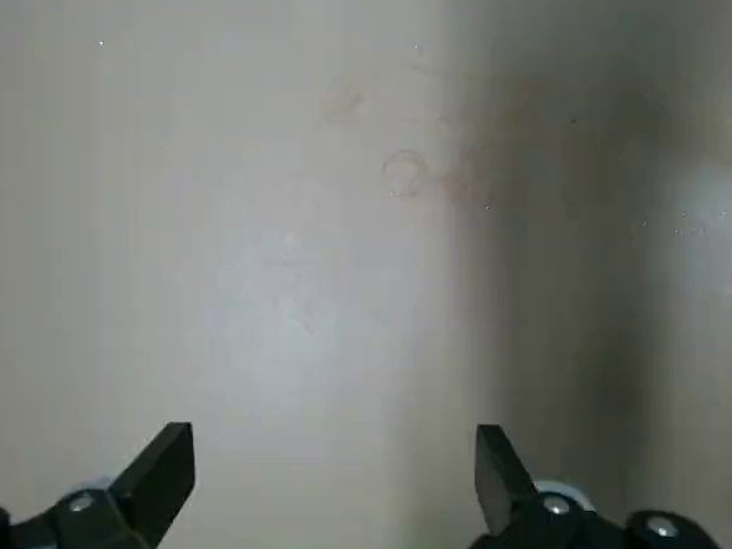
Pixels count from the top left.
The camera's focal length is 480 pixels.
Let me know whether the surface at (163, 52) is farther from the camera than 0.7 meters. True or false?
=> False
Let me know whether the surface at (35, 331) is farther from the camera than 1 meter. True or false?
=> False
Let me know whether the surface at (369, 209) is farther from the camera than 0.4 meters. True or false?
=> True
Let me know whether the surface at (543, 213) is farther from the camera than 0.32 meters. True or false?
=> True
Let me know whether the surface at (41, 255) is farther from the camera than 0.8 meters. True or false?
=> False
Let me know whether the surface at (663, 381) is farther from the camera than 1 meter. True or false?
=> False
